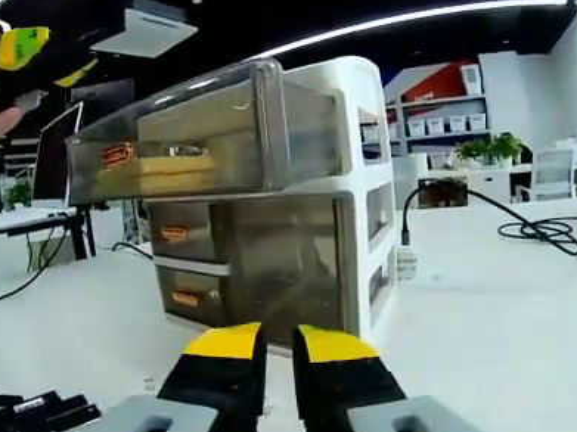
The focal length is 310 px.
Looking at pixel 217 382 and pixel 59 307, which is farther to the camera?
pixel 59 307

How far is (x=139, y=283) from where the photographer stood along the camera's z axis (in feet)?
1.477

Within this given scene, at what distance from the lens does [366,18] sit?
3100mm

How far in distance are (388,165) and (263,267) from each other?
0.553 feet

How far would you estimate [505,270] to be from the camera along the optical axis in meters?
0.338

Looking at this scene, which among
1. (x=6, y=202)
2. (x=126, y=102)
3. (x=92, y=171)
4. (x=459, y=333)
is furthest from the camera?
(x=6, y=202)

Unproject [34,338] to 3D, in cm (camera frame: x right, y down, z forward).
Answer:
(-28.3, 14.7, 24.6)

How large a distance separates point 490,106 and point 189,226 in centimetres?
492.6

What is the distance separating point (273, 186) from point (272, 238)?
113mm

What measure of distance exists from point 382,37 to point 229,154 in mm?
4567

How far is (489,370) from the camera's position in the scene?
17.4 centimetres

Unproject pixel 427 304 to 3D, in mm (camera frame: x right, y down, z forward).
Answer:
(149, 97, 303)

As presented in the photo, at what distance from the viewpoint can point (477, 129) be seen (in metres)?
3.972

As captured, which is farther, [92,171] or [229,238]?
[229,238]

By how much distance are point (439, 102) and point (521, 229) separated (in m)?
4.568

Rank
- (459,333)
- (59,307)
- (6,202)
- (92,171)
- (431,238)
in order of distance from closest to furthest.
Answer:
(92,171) < (459,333) < (59,307) < (431,238) < (6,202)

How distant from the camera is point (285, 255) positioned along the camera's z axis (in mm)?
237

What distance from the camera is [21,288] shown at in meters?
0.394

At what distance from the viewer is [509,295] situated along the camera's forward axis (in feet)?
0.900

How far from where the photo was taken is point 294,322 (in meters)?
0.243

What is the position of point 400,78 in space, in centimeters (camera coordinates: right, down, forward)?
(185.3, -219.9, 449.9)

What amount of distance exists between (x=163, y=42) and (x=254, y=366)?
375.8 centimetres

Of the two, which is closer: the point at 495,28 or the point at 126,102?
the point at 126,102
